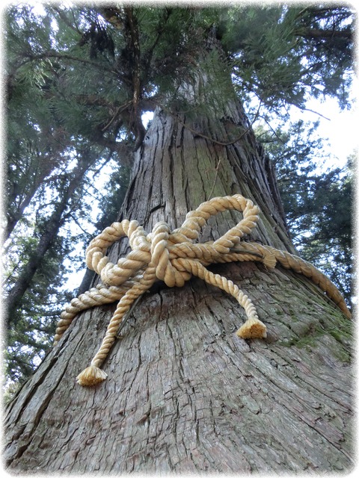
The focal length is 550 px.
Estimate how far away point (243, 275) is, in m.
3.334
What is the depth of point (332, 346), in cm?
265.1
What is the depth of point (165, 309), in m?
3.143
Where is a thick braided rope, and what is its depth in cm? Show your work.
Position in the image: (178, 268)
Edge pixels: (63, 311), (313, 266)
Span in pixels = √((313 − 63)² + (311 − 266)²) = 254 px
Real span ≈ 150.0 cm
Depth = focal length × real span / span in pixels = 550 × 150.0 / 254 = 324.8 cm
